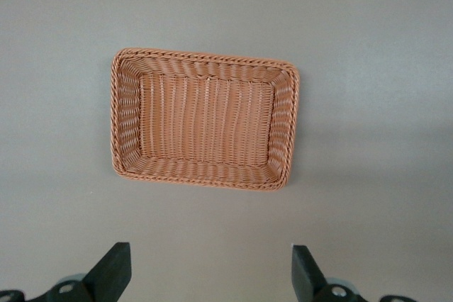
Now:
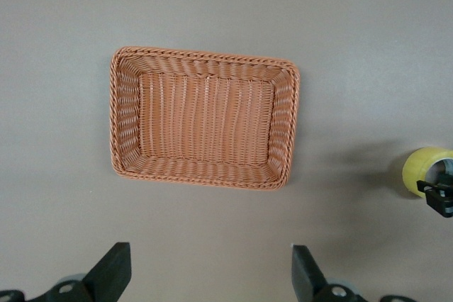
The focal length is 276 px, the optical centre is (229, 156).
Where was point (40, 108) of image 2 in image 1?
[41, 109]
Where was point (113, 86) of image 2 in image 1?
[114, 87]
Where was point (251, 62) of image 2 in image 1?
[251, 63]
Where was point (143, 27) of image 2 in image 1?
[144, 28]
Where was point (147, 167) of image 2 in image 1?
[148, 168]
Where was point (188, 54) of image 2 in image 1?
[188, 56]
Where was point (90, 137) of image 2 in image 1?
[91, 138]
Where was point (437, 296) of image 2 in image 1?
[436, 297]
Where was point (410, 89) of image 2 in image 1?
[409, 91]
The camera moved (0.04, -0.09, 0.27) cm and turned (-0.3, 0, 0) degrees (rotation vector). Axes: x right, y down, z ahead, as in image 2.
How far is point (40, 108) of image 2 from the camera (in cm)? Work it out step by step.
In image 1: (41, 109)
Lens distortion: small
With the camera's turn undone = (41, 109) rotated by (0.3, 0, 0) degrees = (41, 108)
Shift in x = 41 - 40 = 1 px, too small to triangulate
Depth by eye ≈ 56.1 cm
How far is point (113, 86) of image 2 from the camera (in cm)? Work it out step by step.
In image 1: (114, 87)
Lens distortion: small
With the camera's turn undone = (114, 87) rotated by (0.3, 0, 0) degrees = (114, 85)
Shift in x = 114 - 113 = 1 px, too small to triangulate
Depth by eye ≈ 49.6 cm
